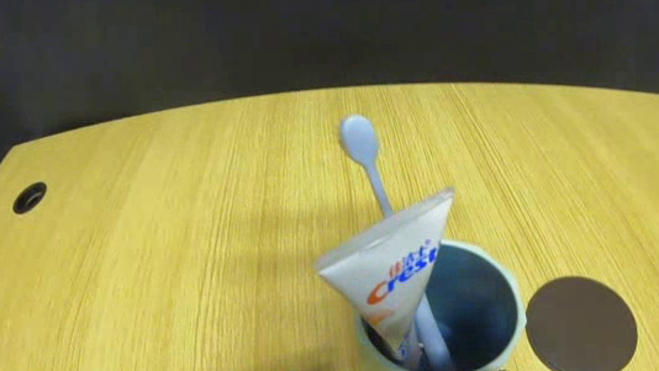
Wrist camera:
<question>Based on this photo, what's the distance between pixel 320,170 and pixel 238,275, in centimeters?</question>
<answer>Approx. 15 centimeters</answer>
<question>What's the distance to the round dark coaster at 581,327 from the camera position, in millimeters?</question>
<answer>Approx. 244 millimeters</answer>
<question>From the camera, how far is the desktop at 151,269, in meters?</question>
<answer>Approx. 0.34 meters</answer>
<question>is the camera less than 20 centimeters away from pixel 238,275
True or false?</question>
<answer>False</answer>
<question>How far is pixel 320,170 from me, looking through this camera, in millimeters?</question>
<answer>Approx. 415 millimeters</answer>
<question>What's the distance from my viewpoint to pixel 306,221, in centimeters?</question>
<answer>Approx. 36 centimeters</answer>
